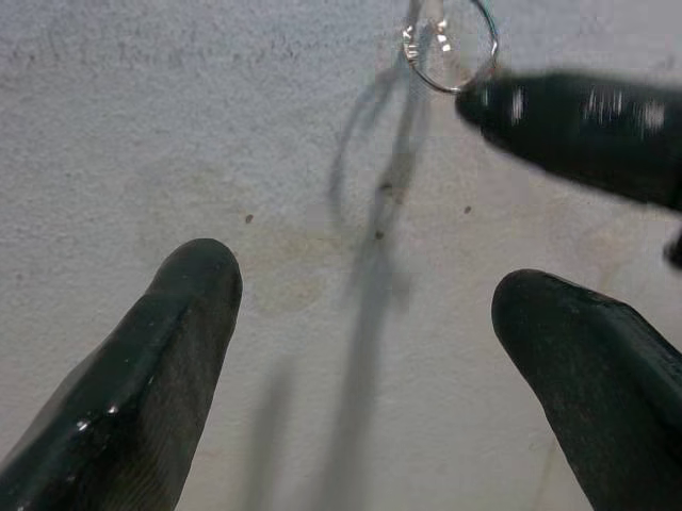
| farther item, the spot at <282, 111> vs the spot at <602, 117> | the spot at <282, 111> |
| the spot at <100, 203> camera range | 164 mm |
| distance from the spot at <100, 203> to the spot at <602, 117> | 167 mm |
| lens-to-spot at <288, 359> distance | 233 mm |
| measured depth of the spot at <326, 201> | 197 mm |
| closer one (the spot at <295, 478>, the spot at <361, 309>) | the spot at <361, 309> |
| distance from the spot at <295, 478> to the spot at <361, 309> | 128 mm |
